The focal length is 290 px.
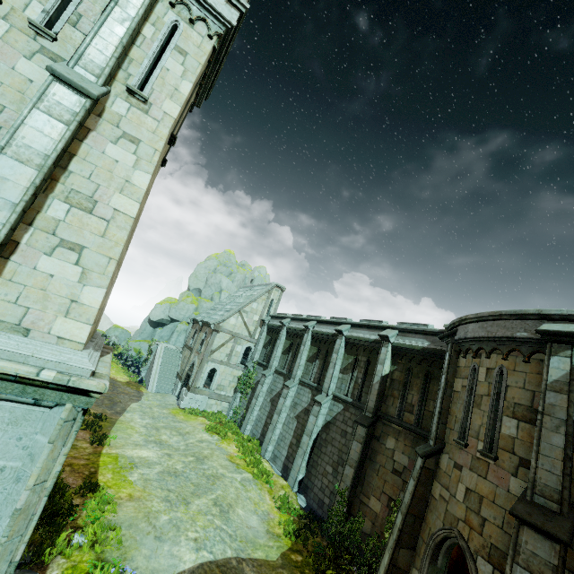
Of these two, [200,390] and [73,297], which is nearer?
[73,297]

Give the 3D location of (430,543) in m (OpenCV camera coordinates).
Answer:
(4.31, 7.71, 8.64)

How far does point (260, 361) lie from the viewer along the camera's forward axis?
2617 centimetres

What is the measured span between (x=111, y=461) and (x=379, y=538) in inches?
460

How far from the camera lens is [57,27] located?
6.21 metres

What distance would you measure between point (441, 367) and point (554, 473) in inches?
249

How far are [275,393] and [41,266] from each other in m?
19.1

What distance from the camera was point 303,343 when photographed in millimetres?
21375

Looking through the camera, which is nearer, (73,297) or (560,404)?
(73,297)

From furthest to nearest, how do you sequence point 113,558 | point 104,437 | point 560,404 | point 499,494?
point 104,437 > point 113,558 > point 499,494 > point 560,404

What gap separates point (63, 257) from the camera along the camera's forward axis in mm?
5879

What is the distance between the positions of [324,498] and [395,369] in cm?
748

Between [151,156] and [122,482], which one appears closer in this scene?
[151,156]

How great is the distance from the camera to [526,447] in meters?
7.37

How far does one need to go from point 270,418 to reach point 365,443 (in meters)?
9.17

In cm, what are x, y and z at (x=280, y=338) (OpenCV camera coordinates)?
(-57, 439, 2444)

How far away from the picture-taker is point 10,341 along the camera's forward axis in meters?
5.19

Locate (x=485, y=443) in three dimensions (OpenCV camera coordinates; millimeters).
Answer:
(5694, 4486, 8227)

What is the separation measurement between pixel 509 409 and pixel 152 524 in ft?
38.5

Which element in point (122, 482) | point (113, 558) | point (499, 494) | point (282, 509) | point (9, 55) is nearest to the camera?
point (9, 55)

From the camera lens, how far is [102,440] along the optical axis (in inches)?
557

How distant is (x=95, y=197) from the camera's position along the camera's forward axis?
6297mm

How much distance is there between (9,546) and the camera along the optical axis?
5.00 meters
